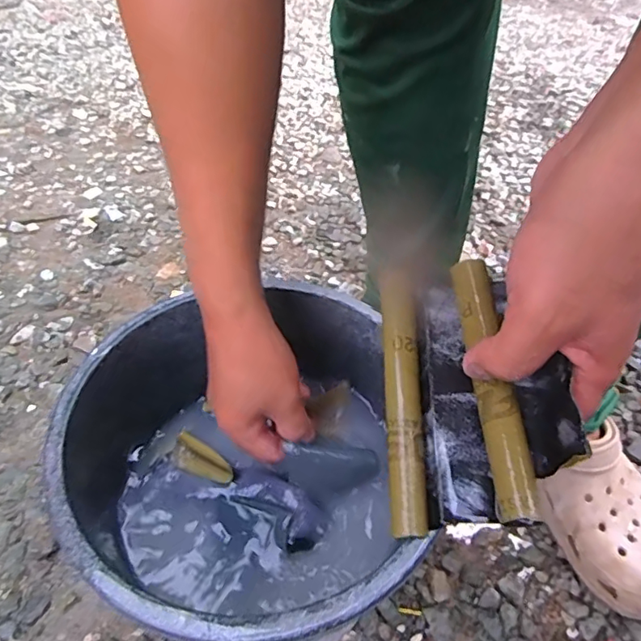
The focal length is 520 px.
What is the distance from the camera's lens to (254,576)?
382mm

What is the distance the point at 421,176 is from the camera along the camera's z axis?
1.610ft

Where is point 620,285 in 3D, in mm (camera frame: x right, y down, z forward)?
(116, -14, 199)

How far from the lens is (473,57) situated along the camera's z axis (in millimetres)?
421

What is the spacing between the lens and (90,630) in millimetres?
455

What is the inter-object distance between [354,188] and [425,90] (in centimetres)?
58.1

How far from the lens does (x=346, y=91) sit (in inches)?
18.34

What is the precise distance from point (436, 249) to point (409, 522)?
0.348 meters

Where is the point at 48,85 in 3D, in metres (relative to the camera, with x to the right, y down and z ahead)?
(-0.687, -0.593, 1.300)

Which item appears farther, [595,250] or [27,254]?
[27,254]

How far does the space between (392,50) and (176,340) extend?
0.961ft

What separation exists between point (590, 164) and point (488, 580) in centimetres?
43.1

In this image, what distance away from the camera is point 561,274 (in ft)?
0.655

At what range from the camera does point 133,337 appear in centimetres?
40.2

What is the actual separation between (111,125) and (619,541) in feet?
3.873

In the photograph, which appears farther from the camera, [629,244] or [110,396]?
[110,396]

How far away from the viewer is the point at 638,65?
204mm

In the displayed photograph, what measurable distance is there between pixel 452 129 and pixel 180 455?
0.374m

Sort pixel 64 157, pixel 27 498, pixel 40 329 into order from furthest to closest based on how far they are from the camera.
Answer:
pixel 64 157 > pixel 40 329 > pixel 27 498

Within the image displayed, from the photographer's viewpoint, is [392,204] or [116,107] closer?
[392,204]

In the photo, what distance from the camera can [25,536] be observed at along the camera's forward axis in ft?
1.660

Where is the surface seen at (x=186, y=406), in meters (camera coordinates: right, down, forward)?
(-0.126, 0.081, 0.484)

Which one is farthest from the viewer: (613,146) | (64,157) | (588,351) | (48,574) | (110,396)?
(64,157)
